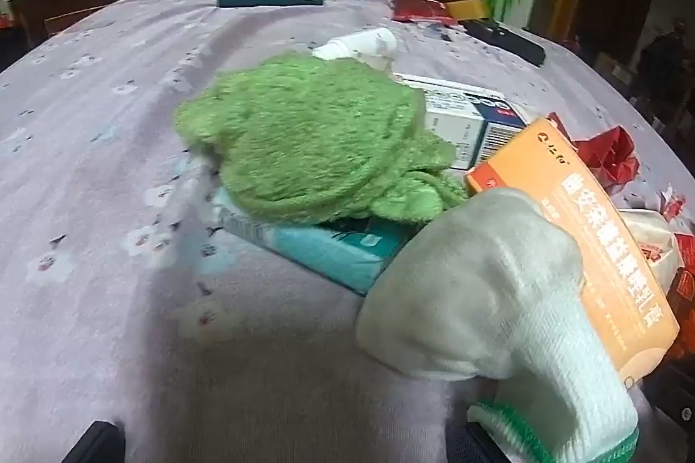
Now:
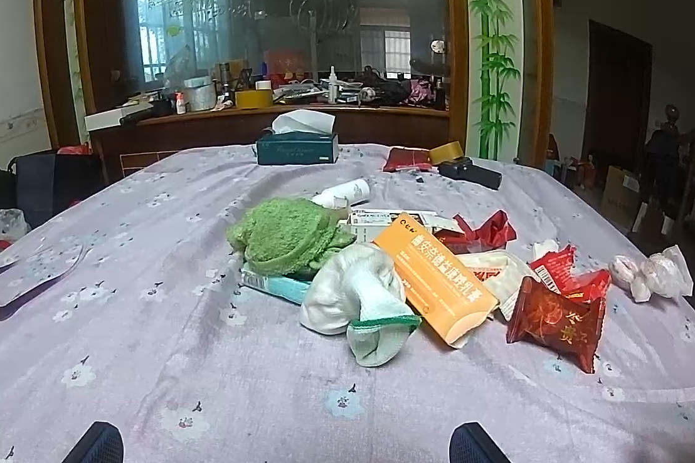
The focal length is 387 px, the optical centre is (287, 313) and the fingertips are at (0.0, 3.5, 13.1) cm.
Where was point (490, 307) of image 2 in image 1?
[670, 341]
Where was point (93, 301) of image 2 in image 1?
out of view
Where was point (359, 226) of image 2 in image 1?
[428, 114]
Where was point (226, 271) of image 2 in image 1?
[183, 210]
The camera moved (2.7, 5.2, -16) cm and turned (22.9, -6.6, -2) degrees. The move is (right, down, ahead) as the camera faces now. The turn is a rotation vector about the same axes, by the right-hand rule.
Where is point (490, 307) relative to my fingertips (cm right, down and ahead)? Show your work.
In image 1: (670, 341)
Lens distortion: too large to triangulate
Depth by eye ≈ 22.3 cm
Right of the camera ≈ 13.0 cm
Down from the camera ≈ -0.4 cm
Offset = (right, down, depth) − fingertips = (13.0, -0.4, 22.3) − (0.0, 3.5, 13.1) = (13.0, -3.9, 9.2) cm
Between the fingers? no
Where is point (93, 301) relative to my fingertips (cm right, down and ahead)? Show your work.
In image 1: out of view, so can't triangulate
Depth by eye ≈ 31.8 cm
Right of the camera ≈ -17.5 cm
Down from the camera ≈ -1.1 cm
Offset = (right, down, depth) − fingertips = (-17.5, -1.1, 31.8) − (0.0, 3.5, 13.1) = (-17.5, -4.6, 18.7) cm
Between the fingers? no
